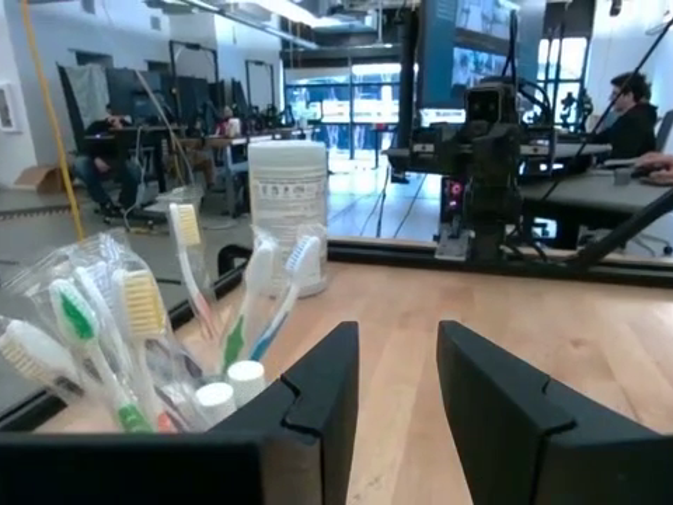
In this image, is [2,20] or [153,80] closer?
[153,80]

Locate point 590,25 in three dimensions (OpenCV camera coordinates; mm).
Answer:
(2514, -2238, 4378)

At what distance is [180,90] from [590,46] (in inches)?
162.13

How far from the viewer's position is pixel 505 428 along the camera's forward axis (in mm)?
68

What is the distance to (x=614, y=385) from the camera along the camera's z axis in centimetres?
41.7

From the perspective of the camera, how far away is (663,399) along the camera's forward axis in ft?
1.290

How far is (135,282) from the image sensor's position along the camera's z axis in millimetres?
181

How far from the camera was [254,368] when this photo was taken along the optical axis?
0.282 meters

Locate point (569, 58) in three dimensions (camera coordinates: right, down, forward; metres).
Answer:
(2.367, -1.970, 4.505)

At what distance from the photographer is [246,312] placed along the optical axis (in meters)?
0.314

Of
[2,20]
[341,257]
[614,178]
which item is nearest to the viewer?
[341,257]

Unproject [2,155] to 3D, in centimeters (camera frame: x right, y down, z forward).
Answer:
(-374.6, -109.3, 519.4)

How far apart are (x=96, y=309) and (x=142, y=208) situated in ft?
14.998

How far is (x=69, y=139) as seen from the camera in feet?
15.333

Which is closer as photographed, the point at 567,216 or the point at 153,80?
the point at 567,216

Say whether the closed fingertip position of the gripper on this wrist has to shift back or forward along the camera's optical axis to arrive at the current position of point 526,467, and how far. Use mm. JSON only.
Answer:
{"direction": "back", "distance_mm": 48}

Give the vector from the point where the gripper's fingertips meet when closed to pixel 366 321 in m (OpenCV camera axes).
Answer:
(0.024, 0.066, 0.455)

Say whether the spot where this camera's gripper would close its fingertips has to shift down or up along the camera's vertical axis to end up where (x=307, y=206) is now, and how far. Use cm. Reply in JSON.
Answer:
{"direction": "up", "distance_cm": 8.0}

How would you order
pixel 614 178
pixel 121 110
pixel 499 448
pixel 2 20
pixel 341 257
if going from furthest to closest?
1. pixel 2 20
2. pixel 121 110
3. pixel 614 178
4. pixel 341 257
5. pixel 499 448

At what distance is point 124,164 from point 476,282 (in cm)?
429.1

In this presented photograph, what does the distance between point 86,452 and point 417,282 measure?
2.198 ft

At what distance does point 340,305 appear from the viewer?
0.614 meters

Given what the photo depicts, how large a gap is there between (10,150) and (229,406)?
6228mm

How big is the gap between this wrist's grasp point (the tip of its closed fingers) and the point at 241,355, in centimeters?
23.0

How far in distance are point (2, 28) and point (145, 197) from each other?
8.061 feet

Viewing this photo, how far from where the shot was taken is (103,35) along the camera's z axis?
5.062 meters
